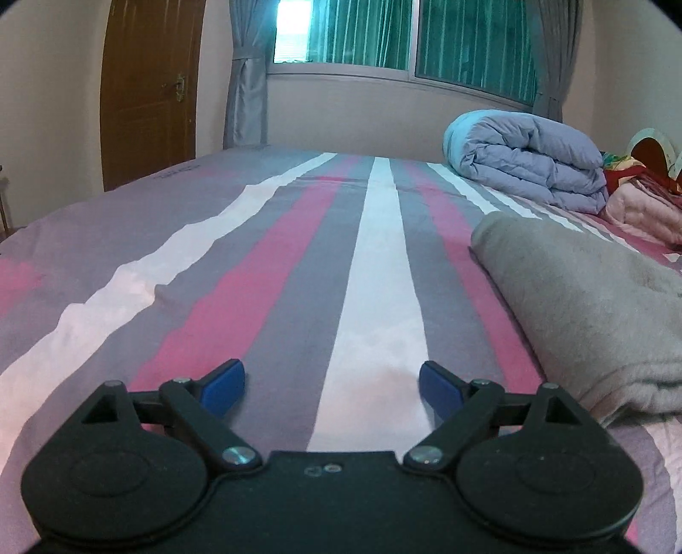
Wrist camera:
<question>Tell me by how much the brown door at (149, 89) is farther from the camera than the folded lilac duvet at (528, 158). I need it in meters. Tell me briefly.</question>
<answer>My estimate is 0.66 metres.</answer>
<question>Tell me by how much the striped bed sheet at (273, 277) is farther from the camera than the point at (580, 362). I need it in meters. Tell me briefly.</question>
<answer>My estimate is 0.13 metres.</answer>
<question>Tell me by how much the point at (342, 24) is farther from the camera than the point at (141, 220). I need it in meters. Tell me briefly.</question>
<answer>My estimate is 0.98 metres.</answer>
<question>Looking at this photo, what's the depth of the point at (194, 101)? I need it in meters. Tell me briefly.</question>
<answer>Depth: 1.50 metres.</answer>
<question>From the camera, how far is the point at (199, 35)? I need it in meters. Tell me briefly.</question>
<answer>1.28 metres from the camera.</answer>
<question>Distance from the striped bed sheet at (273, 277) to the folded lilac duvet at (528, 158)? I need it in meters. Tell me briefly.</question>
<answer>About 0.90 metres apart.</answer>
